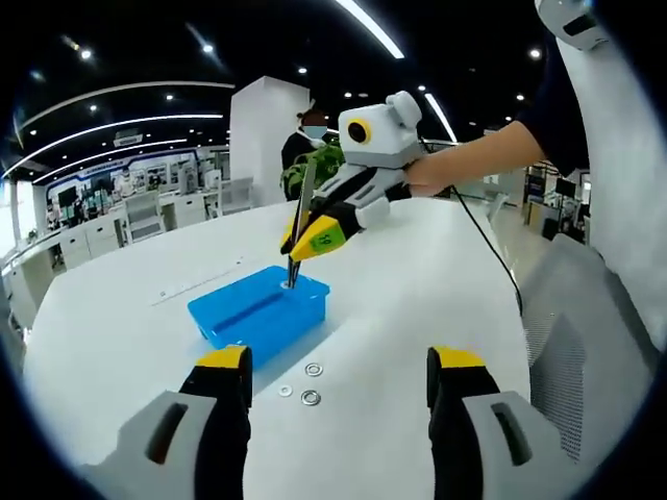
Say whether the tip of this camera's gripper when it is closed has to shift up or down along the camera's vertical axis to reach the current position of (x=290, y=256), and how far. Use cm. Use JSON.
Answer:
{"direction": "up", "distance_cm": 5.4}

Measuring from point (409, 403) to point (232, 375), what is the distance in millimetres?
183

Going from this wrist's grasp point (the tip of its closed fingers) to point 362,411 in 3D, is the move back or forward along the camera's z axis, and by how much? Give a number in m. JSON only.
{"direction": "forward", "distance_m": 0.055}

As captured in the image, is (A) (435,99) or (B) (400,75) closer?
(B) (400,75)

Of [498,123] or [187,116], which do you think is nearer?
[187,116]

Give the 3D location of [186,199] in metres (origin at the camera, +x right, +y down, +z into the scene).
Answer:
(-1.754, -0.601, 2.058)

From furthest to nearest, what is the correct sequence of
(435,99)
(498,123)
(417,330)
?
(498,123), (435,99), (417,330)

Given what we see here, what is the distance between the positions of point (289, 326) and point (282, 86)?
147.84 inches

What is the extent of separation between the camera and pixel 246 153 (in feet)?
9.785

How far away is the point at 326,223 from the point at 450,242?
59.4cm

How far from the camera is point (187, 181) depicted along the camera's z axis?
2.591 metres

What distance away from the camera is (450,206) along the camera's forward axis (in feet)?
4.623

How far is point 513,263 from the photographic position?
258.5 cm

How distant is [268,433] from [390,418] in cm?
11.4

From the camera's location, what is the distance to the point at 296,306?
0.334m

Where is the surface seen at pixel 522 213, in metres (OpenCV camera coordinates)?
(4.951, -1.034, 4.323)

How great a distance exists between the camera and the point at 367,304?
34.6cm

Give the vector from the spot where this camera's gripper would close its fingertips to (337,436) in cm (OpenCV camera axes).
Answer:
(-0.4, 10.6, 2.9)

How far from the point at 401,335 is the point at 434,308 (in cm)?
9.0

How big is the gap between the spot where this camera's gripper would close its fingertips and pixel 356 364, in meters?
0.138

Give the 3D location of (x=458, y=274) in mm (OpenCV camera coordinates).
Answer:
(266, 51, 438)

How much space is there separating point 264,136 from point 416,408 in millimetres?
3369

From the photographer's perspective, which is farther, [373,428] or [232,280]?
[232,280]

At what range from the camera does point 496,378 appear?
17.9 centimetres

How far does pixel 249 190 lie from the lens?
8.277 ft

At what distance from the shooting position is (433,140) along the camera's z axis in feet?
15.904

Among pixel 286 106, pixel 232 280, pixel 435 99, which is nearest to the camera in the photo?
pixel 232 280
